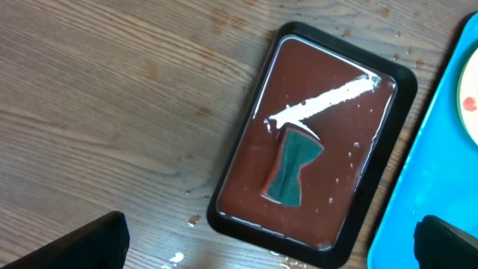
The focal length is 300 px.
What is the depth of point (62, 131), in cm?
37.5
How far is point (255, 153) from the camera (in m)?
0.391
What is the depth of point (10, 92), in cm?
36.7
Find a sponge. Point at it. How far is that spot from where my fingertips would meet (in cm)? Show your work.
Where the fingertips would meet: pixel (269, 229), depth ≈ 9.5 cm
Sponge: pixel (301, 149), depth ≈ 39.5 cm
Ahead = object depth − fingertip depth = 39.5 − 9.5 = 30.0 cm
Right of the fingertips ≈ 3.8 cm
Down from the fingertips ≈ 0.0 cm
Distance = √(ahead² + right² + down²) = √(30.0² + 3.8² + 0.0²) = 30.2 cm
